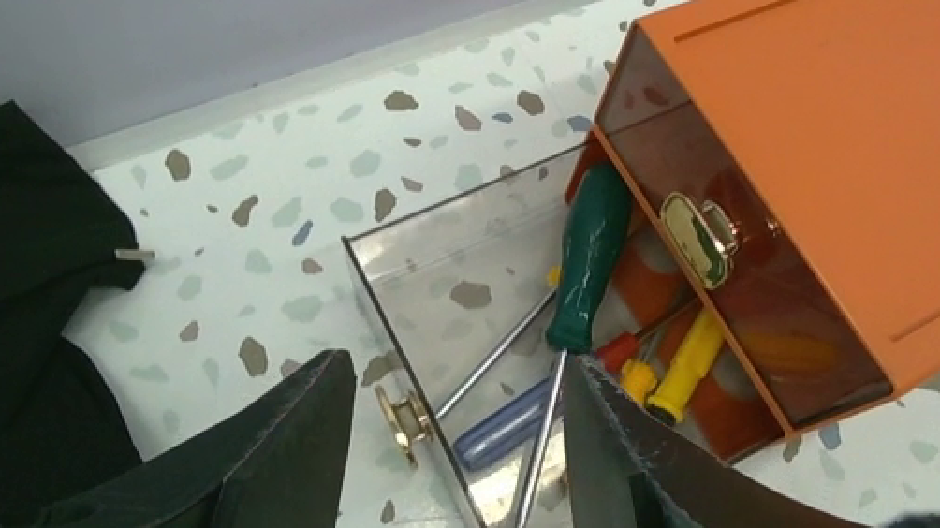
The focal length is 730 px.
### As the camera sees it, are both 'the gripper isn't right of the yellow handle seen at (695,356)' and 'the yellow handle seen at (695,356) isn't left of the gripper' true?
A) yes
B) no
A

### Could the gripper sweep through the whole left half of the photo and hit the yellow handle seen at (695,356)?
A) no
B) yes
A

